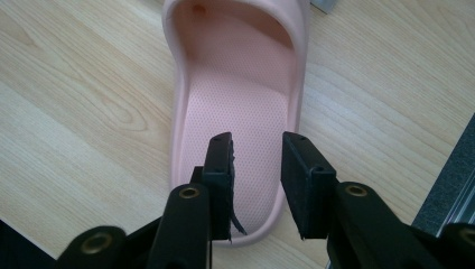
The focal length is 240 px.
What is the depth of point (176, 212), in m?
0.063
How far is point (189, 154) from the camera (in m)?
0.165
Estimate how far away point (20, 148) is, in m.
0.191
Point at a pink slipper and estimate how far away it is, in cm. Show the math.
Position in the image: (236, 40)
Endpoints: (174, 123), (297, 123)
Span in pixels = 297 - 174 = 123 px
Actual span ~ 8.4 cm
Depth = focal length * actual span / span in pixels = 240 * 8.4 / 123 = 16.4 cm
